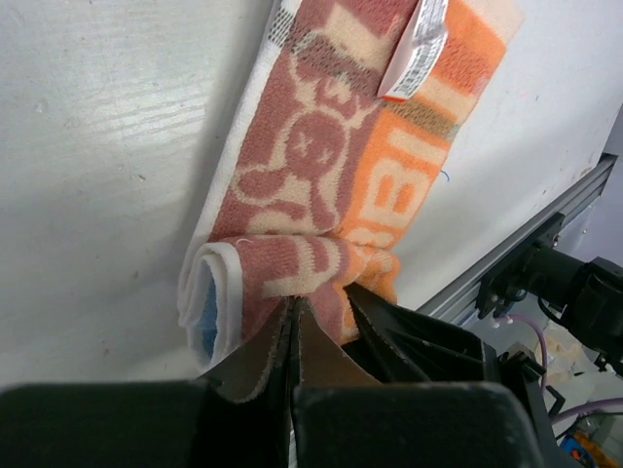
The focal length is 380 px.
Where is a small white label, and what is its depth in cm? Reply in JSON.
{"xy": [422, 41], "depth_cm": 15.3}
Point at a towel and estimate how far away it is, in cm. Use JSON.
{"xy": [327, 170], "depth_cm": 17.1}
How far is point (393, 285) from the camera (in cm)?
30.0
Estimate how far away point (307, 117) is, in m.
0.154
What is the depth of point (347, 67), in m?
0.154
